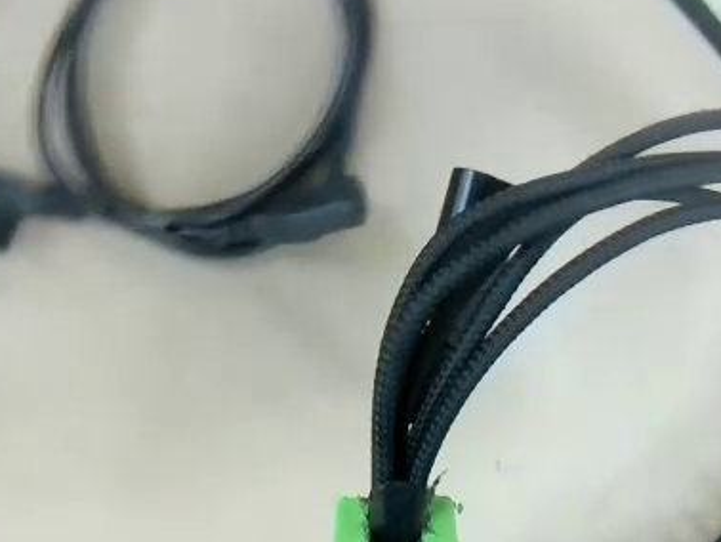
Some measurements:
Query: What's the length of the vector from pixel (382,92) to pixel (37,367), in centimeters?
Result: 20.5 cm or so.
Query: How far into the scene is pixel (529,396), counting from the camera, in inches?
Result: Roughly 11.9 in.
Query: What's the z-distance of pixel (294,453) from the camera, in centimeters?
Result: The depth is 31.0 cm.
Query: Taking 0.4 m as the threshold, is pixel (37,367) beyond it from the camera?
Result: no
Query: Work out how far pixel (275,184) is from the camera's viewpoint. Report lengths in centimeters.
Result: Depth: 27.4 cm.
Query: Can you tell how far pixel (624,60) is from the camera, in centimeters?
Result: 27.9 cm or so.
